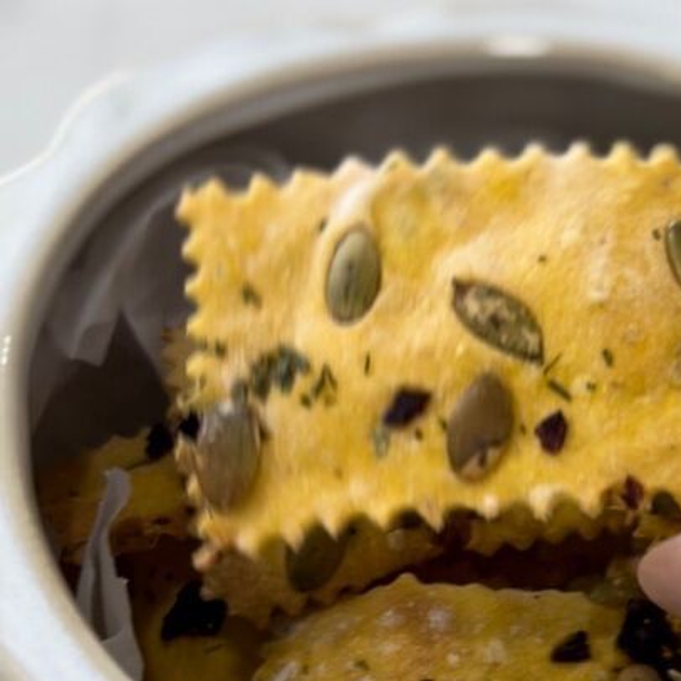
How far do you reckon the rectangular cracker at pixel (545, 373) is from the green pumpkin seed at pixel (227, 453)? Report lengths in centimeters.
3.2 cm
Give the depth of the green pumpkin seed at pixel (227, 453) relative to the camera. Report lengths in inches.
9.4 in
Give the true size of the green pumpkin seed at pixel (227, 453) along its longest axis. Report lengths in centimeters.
1.2 cm
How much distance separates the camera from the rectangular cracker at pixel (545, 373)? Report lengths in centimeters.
23.6 cm
